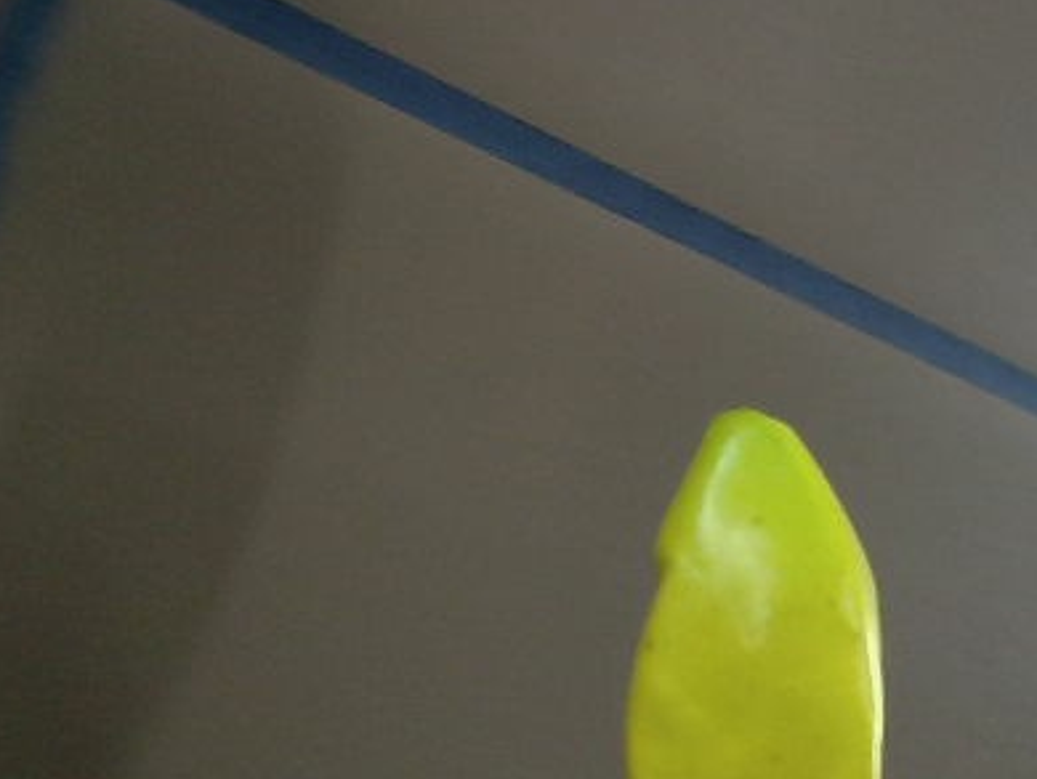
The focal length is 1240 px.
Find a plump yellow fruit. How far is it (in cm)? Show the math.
Location: (756, 695)
Opposite edges: (639, 659), (878, 659)
Size in pixels = 878 - 639 = 239 px
Real size ~ 2.8 cm
Depth = focal length * real size / size in pixels = 1240 * 2.8 / 239 = 14.5 cm
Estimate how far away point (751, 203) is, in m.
0.297
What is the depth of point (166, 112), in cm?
23.6
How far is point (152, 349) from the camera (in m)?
0.234
